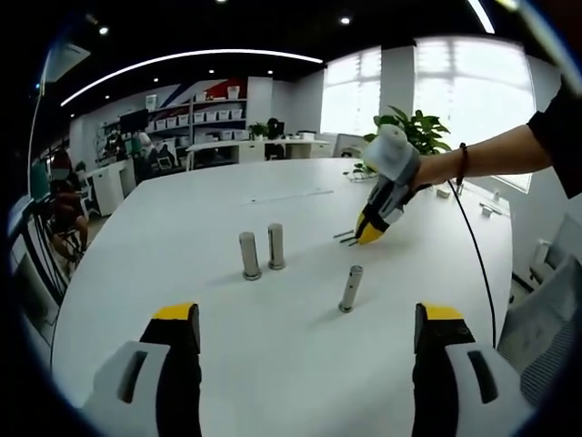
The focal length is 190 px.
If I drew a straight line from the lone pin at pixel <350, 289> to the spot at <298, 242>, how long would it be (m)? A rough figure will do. 0.16 m
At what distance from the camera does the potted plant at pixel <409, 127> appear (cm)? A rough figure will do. 68 cm
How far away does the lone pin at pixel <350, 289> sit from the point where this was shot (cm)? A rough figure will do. 19 cm
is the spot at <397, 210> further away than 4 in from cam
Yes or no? yes
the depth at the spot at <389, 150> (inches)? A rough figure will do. 9 in
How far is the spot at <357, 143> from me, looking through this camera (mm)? 2033 mm
